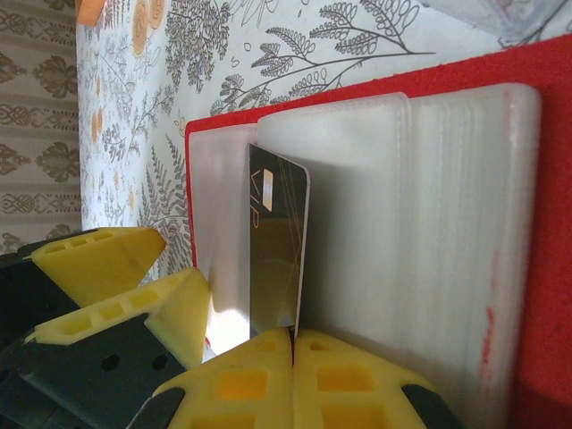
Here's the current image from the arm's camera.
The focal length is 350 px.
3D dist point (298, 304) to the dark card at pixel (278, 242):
1.9 centimetres.
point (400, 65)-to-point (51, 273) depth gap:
9.5 centimetres.
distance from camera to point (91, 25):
38.9 centimetres.
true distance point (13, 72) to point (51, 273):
54.4 centimetres.
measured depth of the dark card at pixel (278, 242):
10.0 centimetres.
